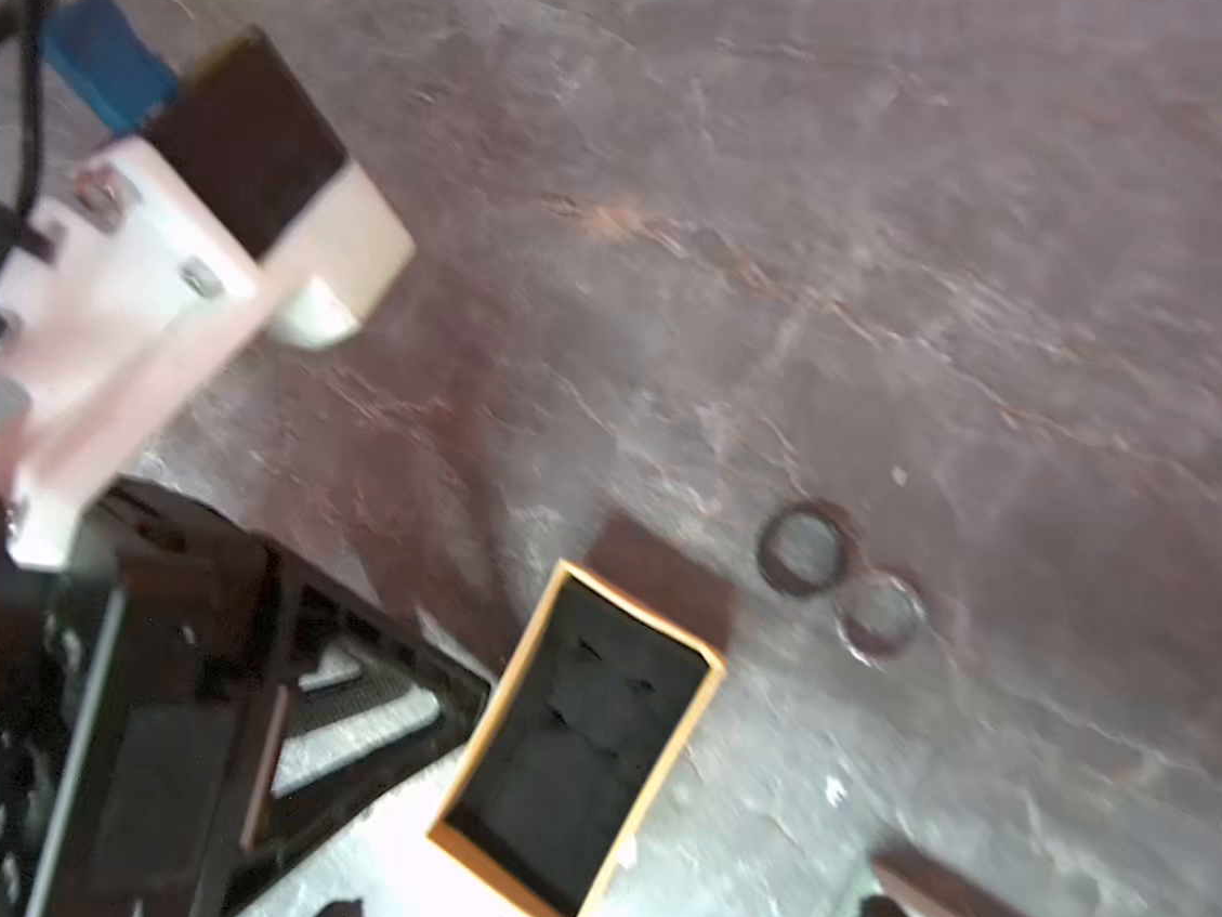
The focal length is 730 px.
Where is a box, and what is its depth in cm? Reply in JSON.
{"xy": [606, 685], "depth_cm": 19.8}
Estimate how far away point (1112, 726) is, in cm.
18.2
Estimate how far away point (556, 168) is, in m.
0.220
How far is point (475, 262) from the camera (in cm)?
22.2
